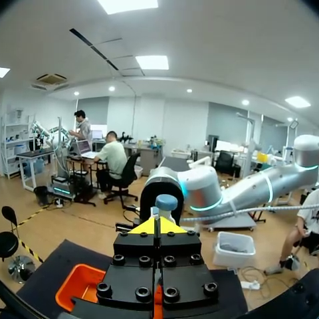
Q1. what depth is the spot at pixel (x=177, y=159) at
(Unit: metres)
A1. 2.47 metres

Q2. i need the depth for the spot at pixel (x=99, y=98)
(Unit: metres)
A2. 4.93 metres

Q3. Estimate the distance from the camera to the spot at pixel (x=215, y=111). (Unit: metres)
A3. 4.68 metres

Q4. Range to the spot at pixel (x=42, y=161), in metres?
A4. 3.04 metres

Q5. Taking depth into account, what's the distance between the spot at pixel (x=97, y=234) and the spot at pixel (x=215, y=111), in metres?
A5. 5.07 metres

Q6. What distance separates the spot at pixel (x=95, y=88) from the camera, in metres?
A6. 3.75 metres

